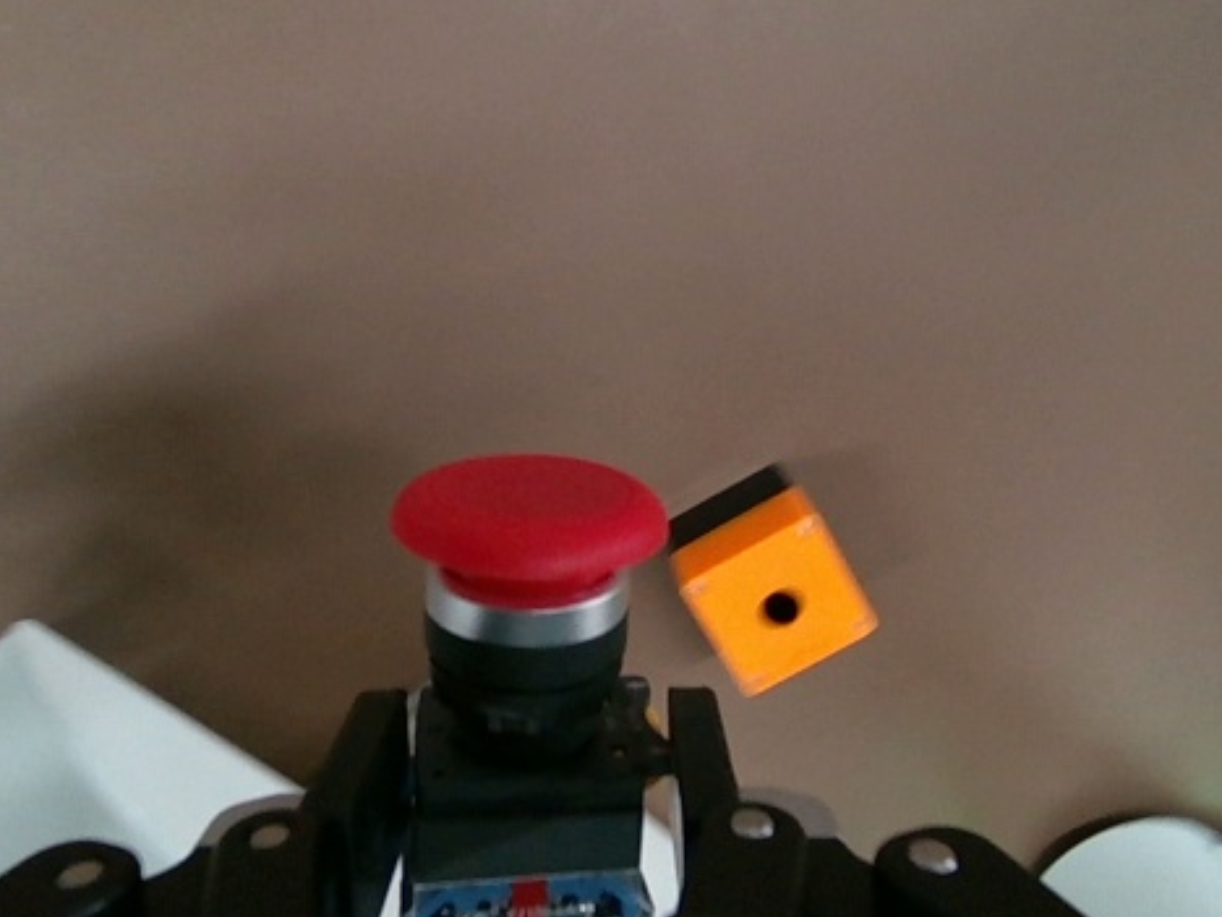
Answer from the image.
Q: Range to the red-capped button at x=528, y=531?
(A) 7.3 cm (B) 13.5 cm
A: B
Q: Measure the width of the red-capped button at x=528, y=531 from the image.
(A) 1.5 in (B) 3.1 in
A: A
